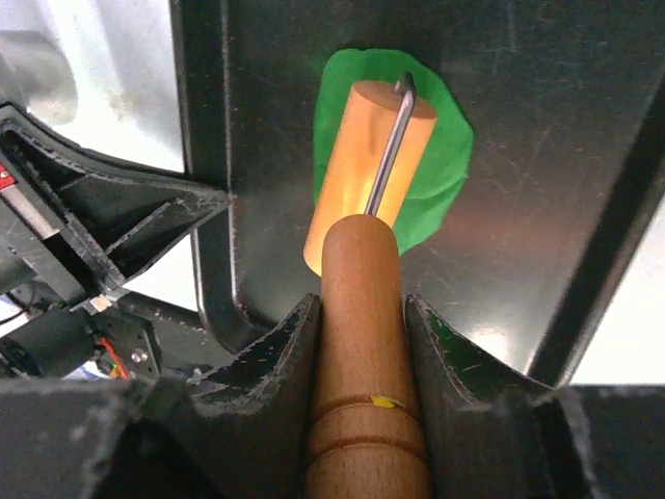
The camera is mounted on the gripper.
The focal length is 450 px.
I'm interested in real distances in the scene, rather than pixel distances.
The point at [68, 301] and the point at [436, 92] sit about 20.6 centimeters from each other.
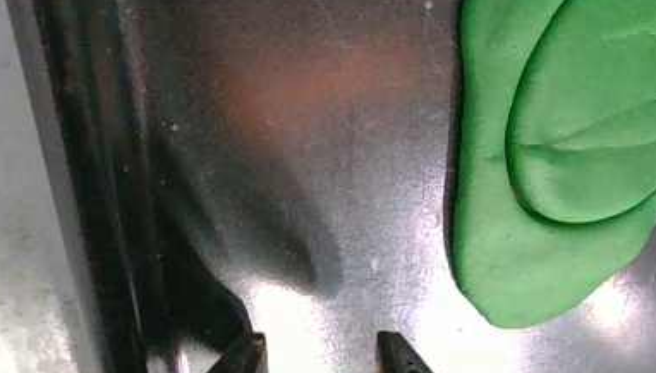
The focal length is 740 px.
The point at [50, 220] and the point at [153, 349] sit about 3.3 centimeters from each other.
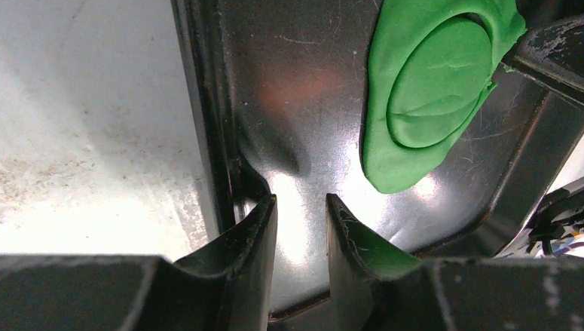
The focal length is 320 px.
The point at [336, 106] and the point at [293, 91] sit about 2.3 centimeters from each other.
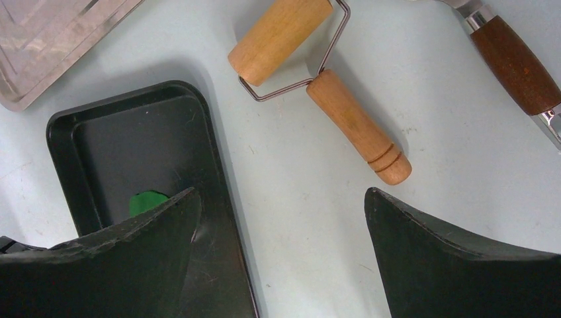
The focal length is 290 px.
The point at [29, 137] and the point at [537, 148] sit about 59.6 centimeters from each other.
